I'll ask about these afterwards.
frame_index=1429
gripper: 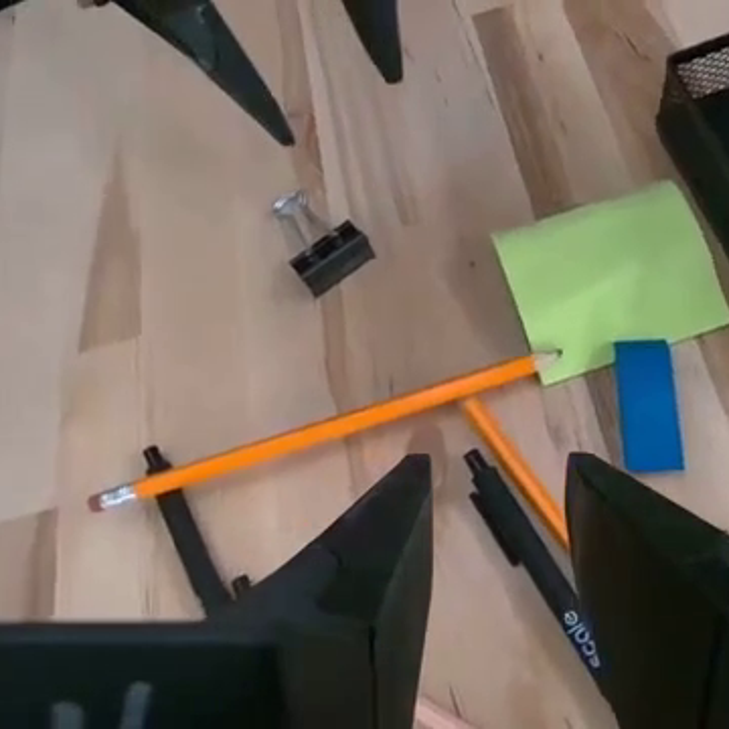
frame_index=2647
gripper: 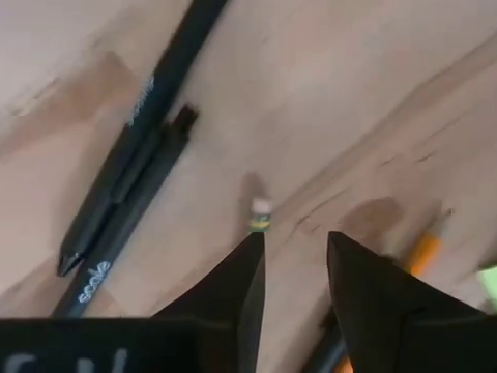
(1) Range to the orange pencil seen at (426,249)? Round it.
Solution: 14 cm
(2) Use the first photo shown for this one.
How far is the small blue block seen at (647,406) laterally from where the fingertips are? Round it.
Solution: 6 cm right
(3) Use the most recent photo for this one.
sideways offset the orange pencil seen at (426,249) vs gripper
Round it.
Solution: 5 cm right
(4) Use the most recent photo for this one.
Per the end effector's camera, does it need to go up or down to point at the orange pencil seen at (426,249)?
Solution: Down
